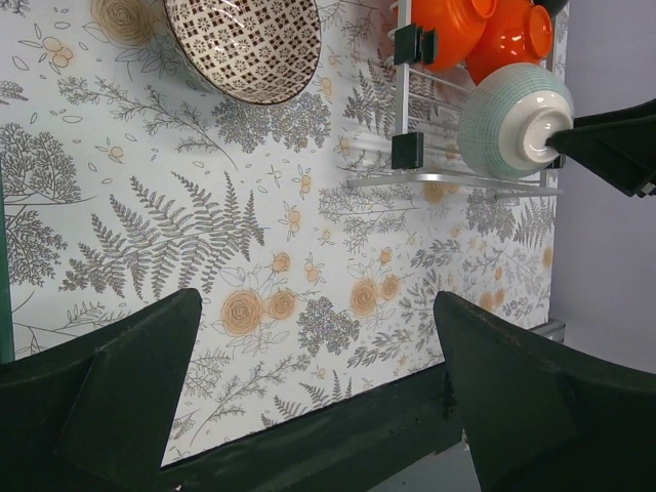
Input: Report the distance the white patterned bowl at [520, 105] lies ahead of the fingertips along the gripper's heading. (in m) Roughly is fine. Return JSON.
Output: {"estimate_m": 0.24}
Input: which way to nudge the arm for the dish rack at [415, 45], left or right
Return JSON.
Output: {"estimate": "right"}
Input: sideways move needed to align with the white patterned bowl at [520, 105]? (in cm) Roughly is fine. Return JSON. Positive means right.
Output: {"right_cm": 17}
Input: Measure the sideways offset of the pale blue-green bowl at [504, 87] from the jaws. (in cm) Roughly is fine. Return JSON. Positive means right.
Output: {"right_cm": 16}
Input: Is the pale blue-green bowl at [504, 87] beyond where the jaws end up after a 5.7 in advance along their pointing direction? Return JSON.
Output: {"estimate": true}
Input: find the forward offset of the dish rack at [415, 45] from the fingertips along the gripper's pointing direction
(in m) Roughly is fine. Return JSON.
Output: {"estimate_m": 0.27}
